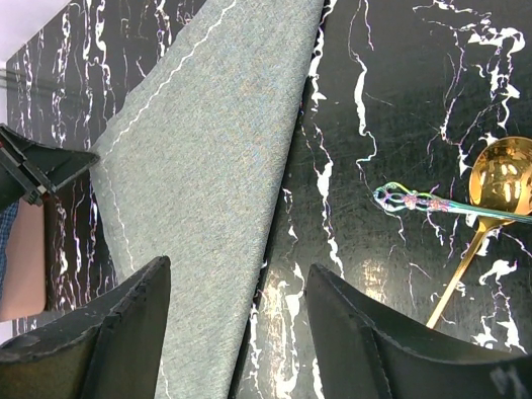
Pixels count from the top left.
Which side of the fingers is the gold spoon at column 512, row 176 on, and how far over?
15.4 centimetres right.

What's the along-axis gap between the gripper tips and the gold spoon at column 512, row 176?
About 7.5 centimetres.

